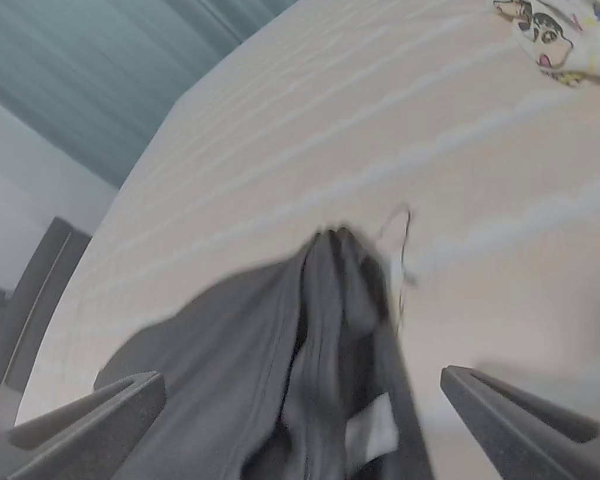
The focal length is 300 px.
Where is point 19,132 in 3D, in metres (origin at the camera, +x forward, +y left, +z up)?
(1.616, 2.025, 0.753)

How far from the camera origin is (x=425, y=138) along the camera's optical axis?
0.191m

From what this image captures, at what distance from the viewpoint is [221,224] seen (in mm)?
309

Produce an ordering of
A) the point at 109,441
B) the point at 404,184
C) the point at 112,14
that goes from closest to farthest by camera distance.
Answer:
the point at 109,441 < the point at 404,184 < the point at 112,14

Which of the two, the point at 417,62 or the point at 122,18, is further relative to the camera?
the point at 122,18

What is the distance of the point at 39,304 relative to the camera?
1571 mm

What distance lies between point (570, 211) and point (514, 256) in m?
0.034

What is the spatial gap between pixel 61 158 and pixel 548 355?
2.674 metres

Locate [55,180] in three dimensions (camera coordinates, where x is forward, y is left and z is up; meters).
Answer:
(1.820, 1.786, 0.420)

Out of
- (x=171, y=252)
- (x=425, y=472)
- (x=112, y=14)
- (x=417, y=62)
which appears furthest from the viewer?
(x=112, y=14)

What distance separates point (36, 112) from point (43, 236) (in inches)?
34.54

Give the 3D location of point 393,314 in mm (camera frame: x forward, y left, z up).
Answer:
(145, -46, -37)

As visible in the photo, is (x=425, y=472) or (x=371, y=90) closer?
(x=425, y=472)

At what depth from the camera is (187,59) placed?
54.43 inches

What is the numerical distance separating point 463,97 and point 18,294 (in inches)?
92.53

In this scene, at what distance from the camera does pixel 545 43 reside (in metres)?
0.138

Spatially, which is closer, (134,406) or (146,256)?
(134,406)

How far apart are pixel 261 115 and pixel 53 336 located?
68.7 cm

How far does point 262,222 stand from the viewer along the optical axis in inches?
10.31

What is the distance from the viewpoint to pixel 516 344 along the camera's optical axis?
0.338 feet

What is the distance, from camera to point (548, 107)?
13.8 cm

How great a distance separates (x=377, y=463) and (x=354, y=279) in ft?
0.273

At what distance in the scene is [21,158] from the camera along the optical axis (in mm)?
1619
